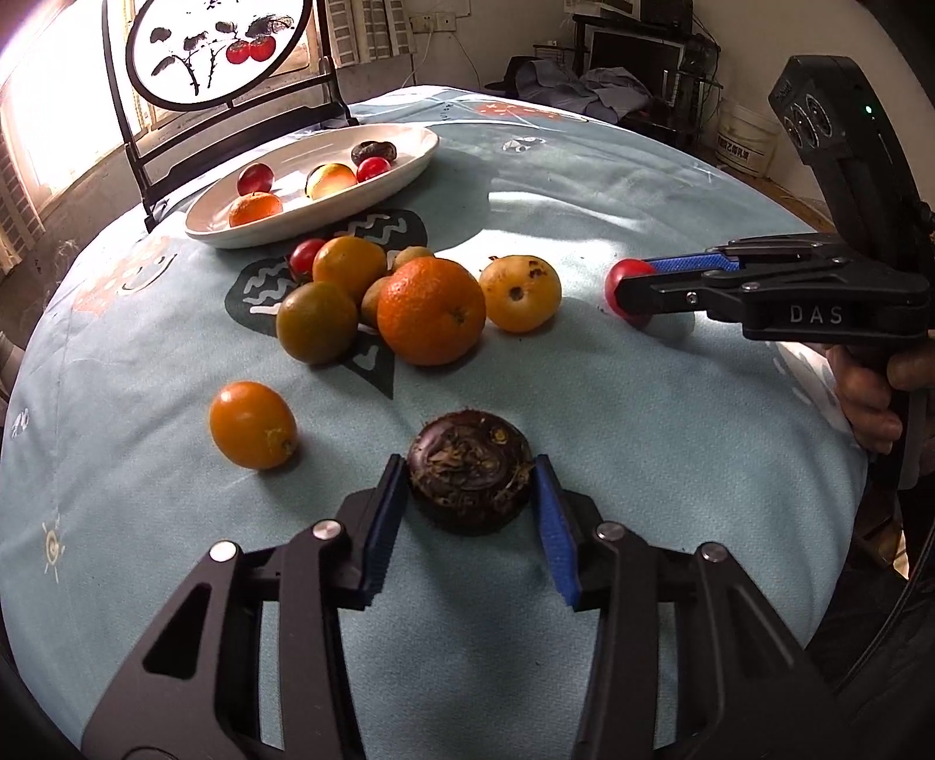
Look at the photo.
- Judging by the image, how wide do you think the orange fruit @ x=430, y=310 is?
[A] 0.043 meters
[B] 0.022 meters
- [A] 0.043 meters
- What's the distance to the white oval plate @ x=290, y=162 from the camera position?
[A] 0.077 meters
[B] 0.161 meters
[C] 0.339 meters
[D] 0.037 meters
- [C] 0.339 meters
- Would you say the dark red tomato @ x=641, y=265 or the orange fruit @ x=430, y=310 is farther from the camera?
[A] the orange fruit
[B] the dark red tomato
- [B] the dark red tomato
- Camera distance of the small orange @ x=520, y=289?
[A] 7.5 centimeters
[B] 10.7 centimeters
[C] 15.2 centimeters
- [C] 15.2 centimeters
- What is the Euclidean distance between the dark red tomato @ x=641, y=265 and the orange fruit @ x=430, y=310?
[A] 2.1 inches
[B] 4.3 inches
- [B] 4.3 inches
